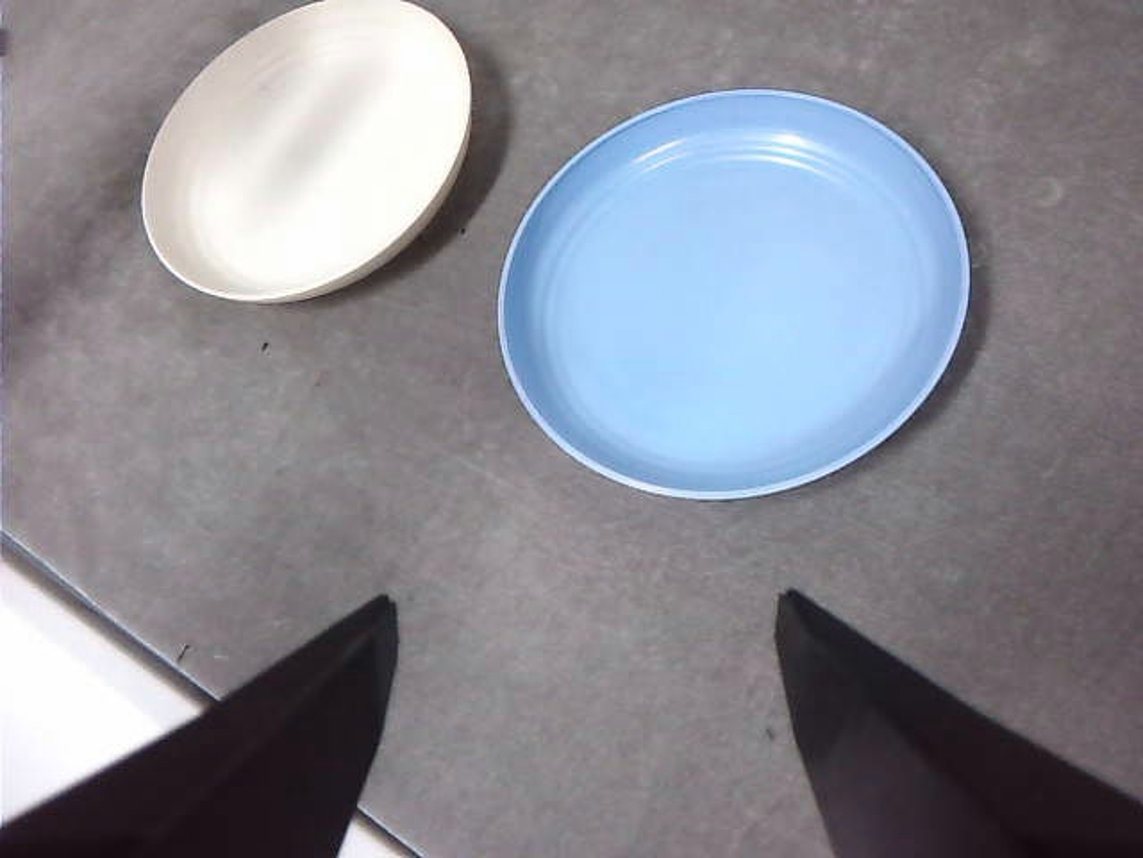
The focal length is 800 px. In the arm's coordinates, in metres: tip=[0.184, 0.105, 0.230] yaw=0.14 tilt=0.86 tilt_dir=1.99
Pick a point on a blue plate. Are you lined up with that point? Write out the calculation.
Blue plate: at (736, 292)
Going straight down, the gripper lands at: (747, 735)
Gap right in the picture ≈ 0.010 m
Gap up in the picture ≈ 0.188 m
Picture right, in the arm's axes = (cos(yaw), sin(yaw)) = (cos(0.14), sin(0.14)) = (0.990, 0.140)
Picture up, in the arm's axes = (-sin(yaw), cos(yaw)) = (-0.140, 0.990)
Move = gap right × picture right + gap up × picture up = 0.010 × (0.990, 0.140) + 0.188 × (-0.140, 0.990) = (-0.016, 0.188) m
Target = tip + move = (0.184, 0.105) + (-0.016, 0.188) = (0.168, 0.293) m
Distance to move = √((-0.016)² + 0.188²) = 0.189 m
Lined up (within 0.02 m)? 0.189 ≥ 0.02, so no
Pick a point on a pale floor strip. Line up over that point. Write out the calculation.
Pale floor strip: at (72, 706)
Going straight down, the gripper lands at: (747, 735)
Gap right in the picture ≈ -0.313 m
Gap up in the picture ≈ 0.015 m
Picture right, in the arm's axes = (cos(yaw), sin(yaw)) = (cos(0.14), sin(0.14)) = (0.990, 0.140)
Picture up, in the arm's axes = (-sin(yaw), cos(yaw)) = (-0.140, 0.990)
Move = gap right × picture right + gap up × picture up = -0.313 × (0.990, 0.140) + 0.015 × (-0.140, 0.990) = (-0.312, -0.029) m
Target = tip + move = (0.184, 0.105) + (-0.312, -0.029) = (-0.128, 0.076) m
Distance to move = √((-0.312)² + (-0.029)²) = 0.313 m
Lined up before moving (within 0.02 m)? 0.313 ≥ 0.02, so no
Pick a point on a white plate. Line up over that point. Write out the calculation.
White plate: at (308, 147)
Going straight down, the gripper lands at: (747, 735)
Gap right in the picture ≈ -0.226 m
Gap up in the picture ≈ 0.320 m
Picture right, in the arm's axes = (cos(yaw), sin(yaw)) = (cos(0.14), sin(0.14)) = (0.990, 0.140)
Picture up, in the arm's axes = (-sin(yaw), cos(yaw)) = (-0.140, 0.990)
Move = gap right × picture right + gap up × picture up = -0.226 × (0.990, 0.140) + 0.320 × (-0.140, 0.990) = (-0.269, 0.285) m
Target = tip + move = (0.184, 0.105) + (-0.269, 0.285) = (-0.085, 0.390) m
Distance to move = √((-0.269)² + 0.285²) = 0.392 m
Lined up before moving (within 0.02 m)? 0.392 ≥ 0.02, so no
